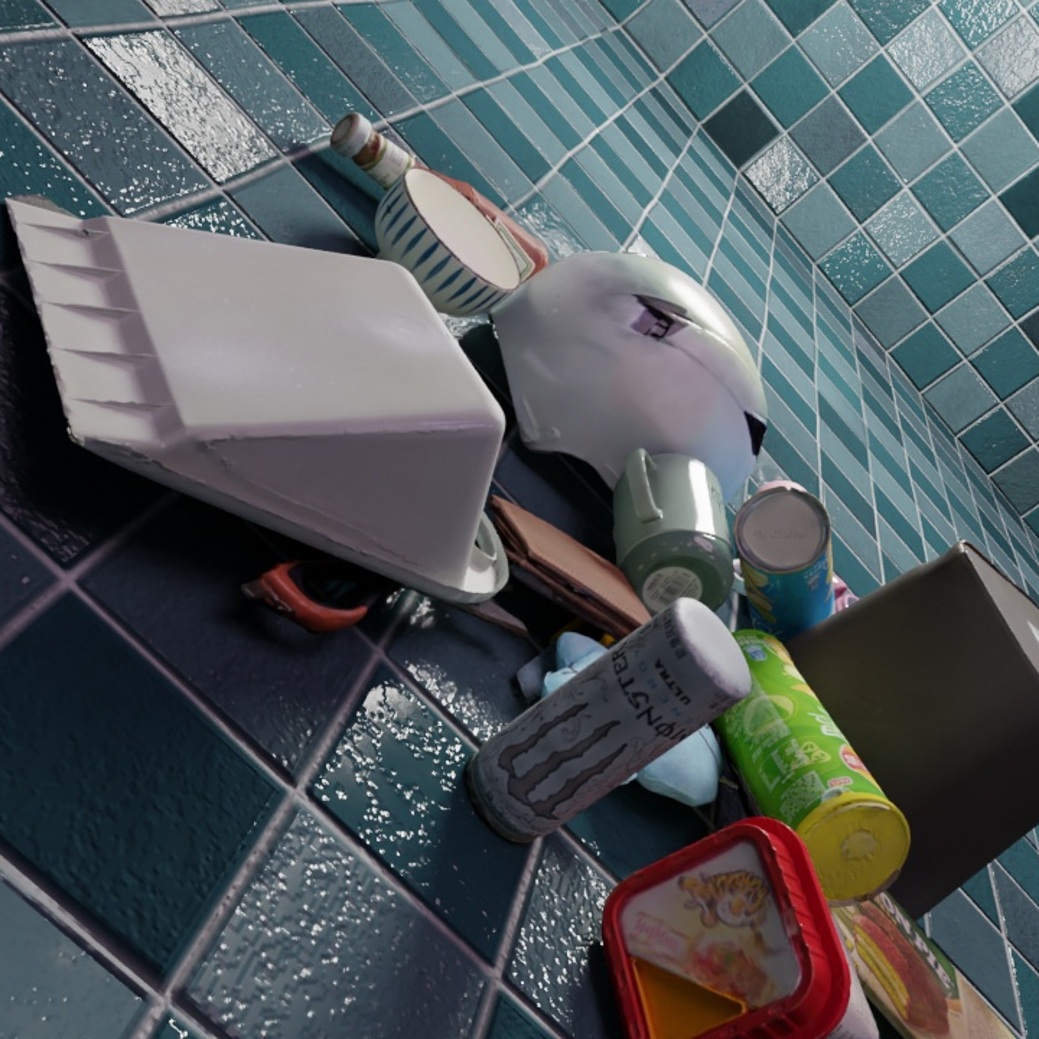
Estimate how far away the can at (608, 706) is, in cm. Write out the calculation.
Edge pixels: (478, 812), (732, 633)
Physical size across the view: about 15.5 cm
Size in pixels = sqrt((732 - 478)^2 + (812 - 633)^2) = 311 px
Focal length: about 1320 px
Distance from the camera = focal length * physical size / size in pixels = 1320 * 15.5 / 311 = 65.8 cm
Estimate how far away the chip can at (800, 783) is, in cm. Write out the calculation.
Edge pixels: (732, 634), (900, 870)
Physical size across the view: about 18.2 cm
Size in pixels = sqrt((900 - 732)^2 + (870 - 634)^2) = 290 px
Distance from the camera = focal length * physical size / size in pixels = 1320 * 18.2 / 290 = 82.8 cm
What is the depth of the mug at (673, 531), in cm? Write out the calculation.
Edge pixels: (657, 453), (656, 614)
Physical size across the view: about 11.3 cm
Size in pixels = sqrt((657 - 656)^2 + (614 - 453)^2) = 161 px
Distance from the camera = focal length * physical size / size in pixels = 1320 * 11.3 / 161 = 92.6 cm
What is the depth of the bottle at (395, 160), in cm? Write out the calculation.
Edge pixels: (334, 126), (547, 264)
Physical size across the view: about 20.6 cm
Size in pixels = sqrt((547 - 334)^2 + (264 - 126)^2) = 254 px
Distance from the camera = focal length * physical size / size in pixels = 1320 * 20.6 / 254 = 107.1 cm
